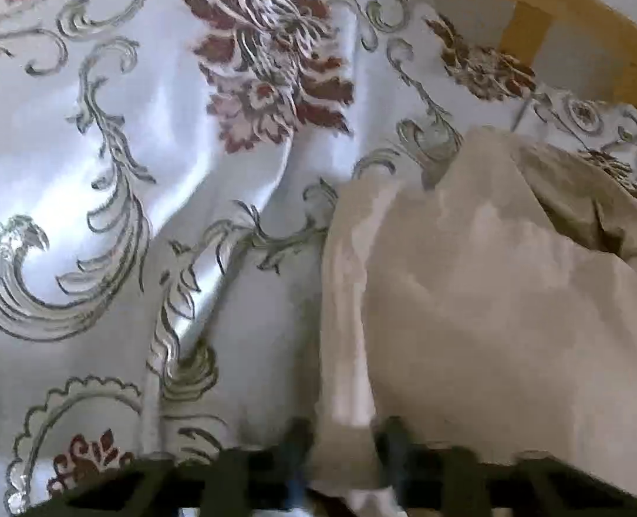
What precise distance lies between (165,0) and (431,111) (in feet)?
0.790

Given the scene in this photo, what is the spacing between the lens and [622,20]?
1.368 feet

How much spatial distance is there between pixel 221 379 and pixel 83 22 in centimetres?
23.2

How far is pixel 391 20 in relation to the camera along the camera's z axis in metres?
0.405

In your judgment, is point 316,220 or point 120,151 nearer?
point 120,151

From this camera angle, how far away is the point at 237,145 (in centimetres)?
24.9

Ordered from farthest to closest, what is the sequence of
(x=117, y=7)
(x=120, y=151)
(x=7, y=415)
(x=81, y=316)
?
(x=117, y=7)
(x=120, y=151)
(x=81, y=316)
(x=7, y=415)

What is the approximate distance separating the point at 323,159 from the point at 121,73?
0.142 metres

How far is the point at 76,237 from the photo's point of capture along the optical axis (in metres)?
0.167

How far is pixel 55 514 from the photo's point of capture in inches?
2.30

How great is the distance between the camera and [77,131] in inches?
7.33

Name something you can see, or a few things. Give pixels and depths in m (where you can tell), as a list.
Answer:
- wooden bed rail [576, 16]: 0.435 m
- floral bedspread [105, 198]: 0.183 m
- large beige garment [546, 340]

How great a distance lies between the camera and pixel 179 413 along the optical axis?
5.71 inches

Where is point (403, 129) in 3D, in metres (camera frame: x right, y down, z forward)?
(0.066, -0.104, 0.332)

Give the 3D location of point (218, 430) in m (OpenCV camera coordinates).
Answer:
(-0.038, 0.062, 0.149)

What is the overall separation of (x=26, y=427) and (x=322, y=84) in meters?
0.289

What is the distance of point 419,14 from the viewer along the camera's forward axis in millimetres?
429

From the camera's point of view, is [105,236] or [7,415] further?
[105,236]
